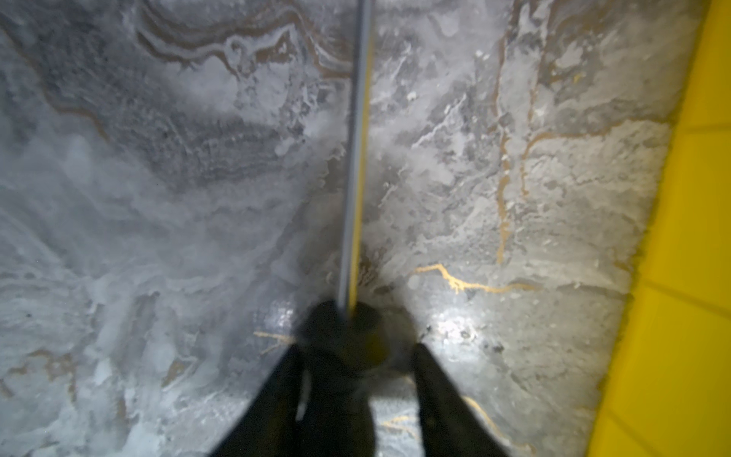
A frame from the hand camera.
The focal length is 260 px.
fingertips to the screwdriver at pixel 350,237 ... 4.7 cm.
